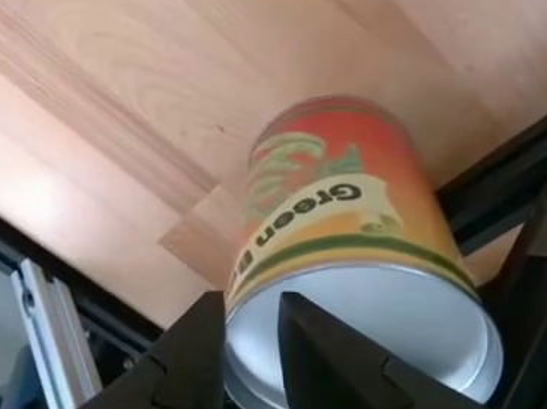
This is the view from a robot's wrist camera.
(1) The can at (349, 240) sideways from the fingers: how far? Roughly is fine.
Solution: Approximately 1 inch right.
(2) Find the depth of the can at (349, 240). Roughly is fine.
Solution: It's about 4 inches away.
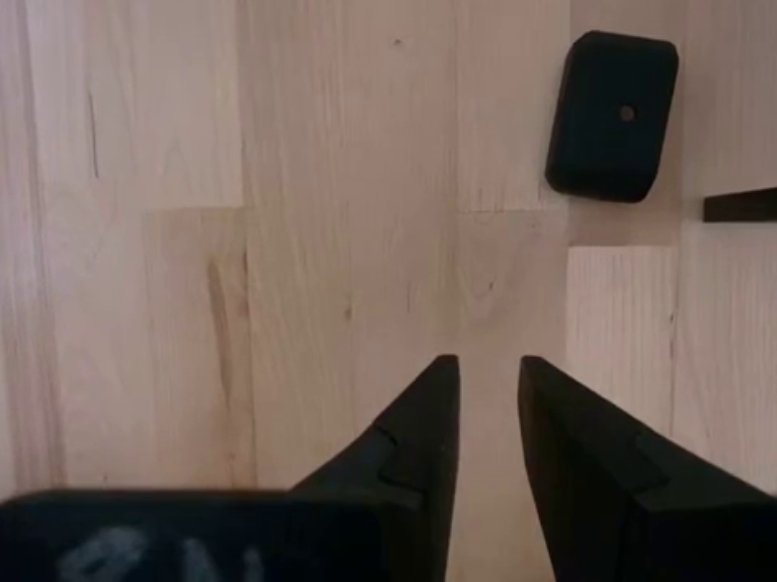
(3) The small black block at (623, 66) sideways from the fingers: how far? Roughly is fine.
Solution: Approximately 2 inches right.
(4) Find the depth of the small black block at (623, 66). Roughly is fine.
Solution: It's about 8 inches away.
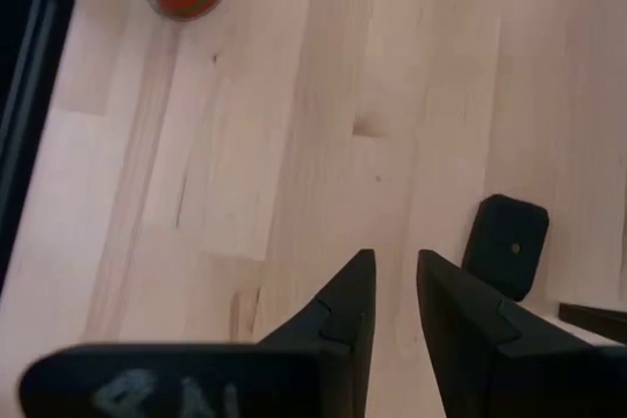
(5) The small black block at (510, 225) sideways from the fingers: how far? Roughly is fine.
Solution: Approximately 3 inches right.
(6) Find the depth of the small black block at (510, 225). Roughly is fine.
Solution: It's about 9 inches away.
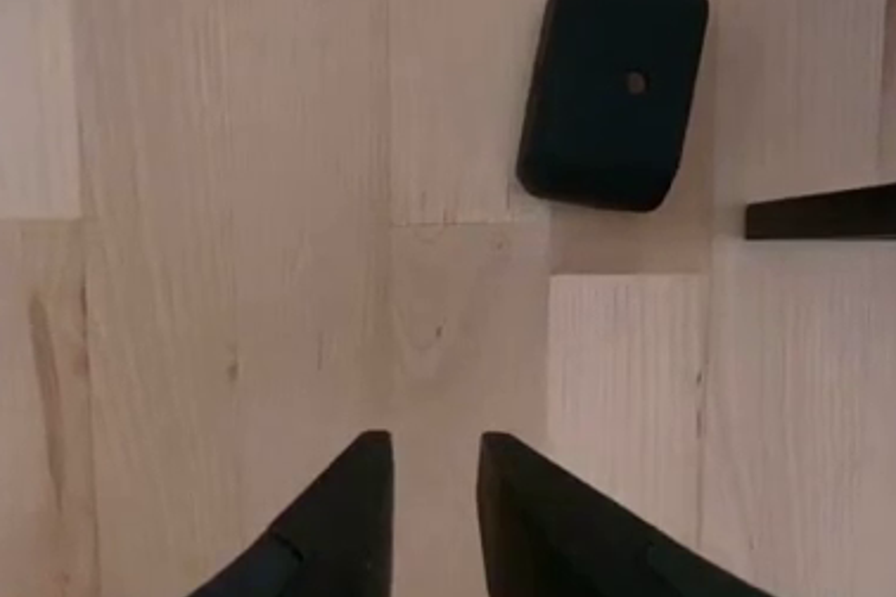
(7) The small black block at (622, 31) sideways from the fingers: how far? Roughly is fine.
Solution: Approximately 2 inches right.
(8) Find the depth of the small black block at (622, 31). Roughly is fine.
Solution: It's about 8 inches away.
